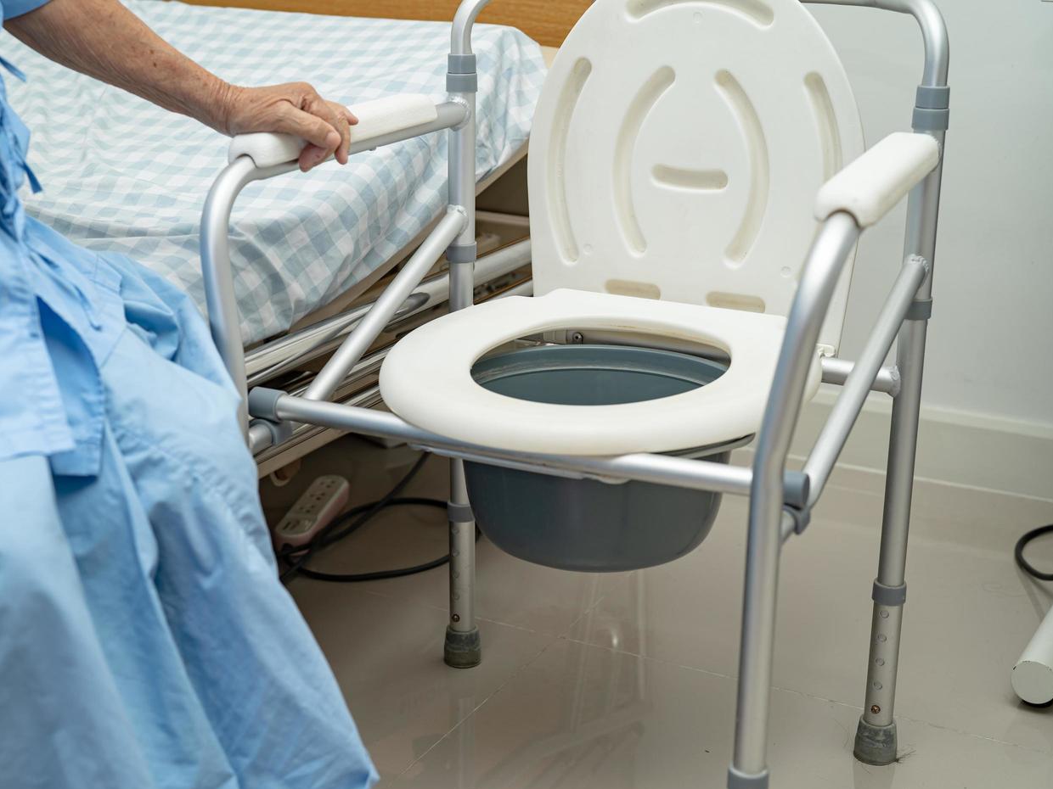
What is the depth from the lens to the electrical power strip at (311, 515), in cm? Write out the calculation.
Edges: (278, 545), (345, 478)
True size parallel to the image plane ≈ 14.5 cm
Apparent size = √((345 - 278)² + (545 - 478)²) = 95 px
Focal length ≈ 1280 px
Distance = focal length × true size / apparent size = 1280 × 14.5 / 95 = 195.4 cm
